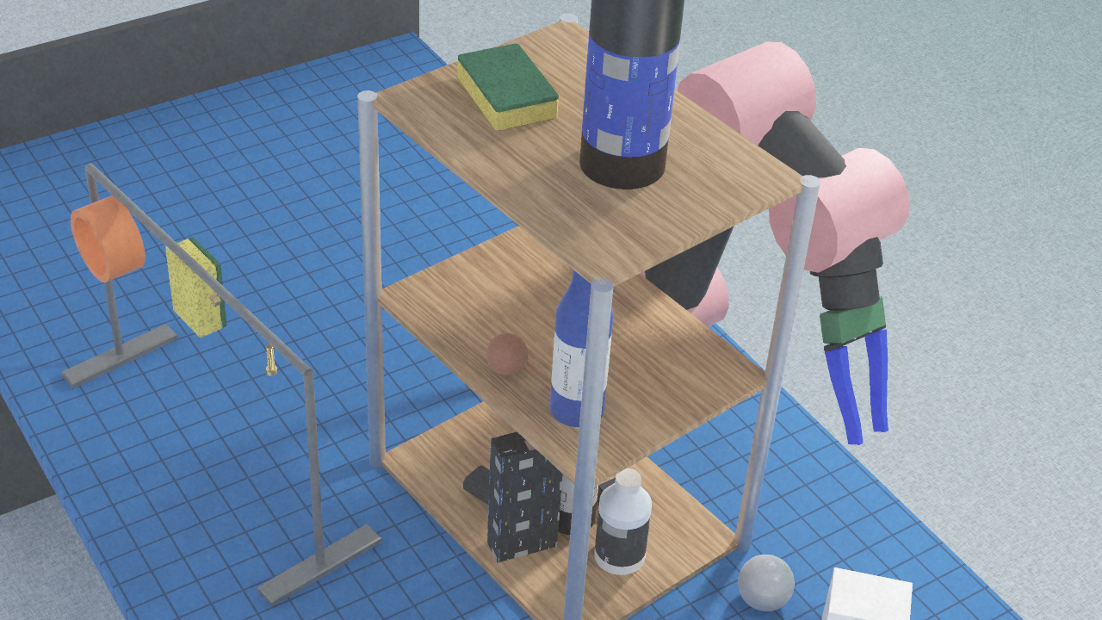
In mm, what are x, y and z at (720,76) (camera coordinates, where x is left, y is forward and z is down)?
(-187, 1840, -259)

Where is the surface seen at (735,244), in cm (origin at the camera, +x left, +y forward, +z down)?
(-41.8, 376.5, -14.7)

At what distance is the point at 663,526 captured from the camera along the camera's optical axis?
81.25 inches

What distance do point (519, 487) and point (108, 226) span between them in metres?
0.58

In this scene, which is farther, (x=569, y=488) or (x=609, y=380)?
(x=569, y=488)

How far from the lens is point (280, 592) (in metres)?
1.95

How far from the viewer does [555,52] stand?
1853mm

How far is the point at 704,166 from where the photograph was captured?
1.70 m

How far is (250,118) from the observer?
2699 mm

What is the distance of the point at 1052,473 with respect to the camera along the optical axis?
10.722ft

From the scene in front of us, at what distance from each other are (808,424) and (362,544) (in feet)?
2.05

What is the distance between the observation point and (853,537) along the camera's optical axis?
2077 millimetres

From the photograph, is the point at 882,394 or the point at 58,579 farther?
the point at 58,579

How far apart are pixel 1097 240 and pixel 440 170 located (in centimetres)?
189.0

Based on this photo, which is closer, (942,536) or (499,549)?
(499,549)

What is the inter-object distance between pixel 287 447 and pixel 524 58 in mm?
654

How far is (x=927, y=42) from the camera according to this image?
175.87 inches
